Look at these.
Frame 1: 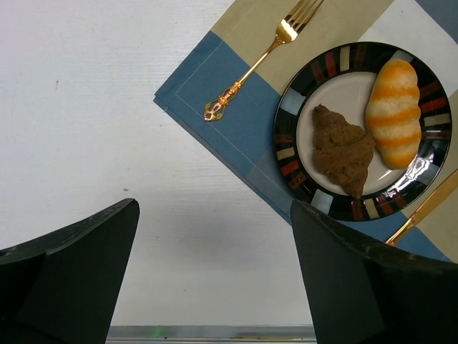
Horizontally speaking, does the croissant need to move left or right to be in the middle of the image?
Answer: Left
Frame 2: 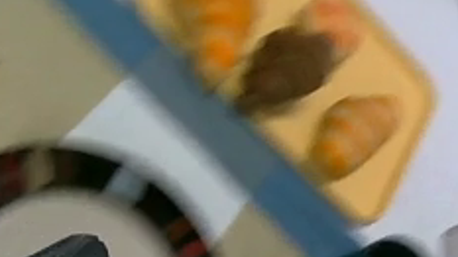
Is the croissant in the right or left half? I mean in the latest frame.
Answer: Right
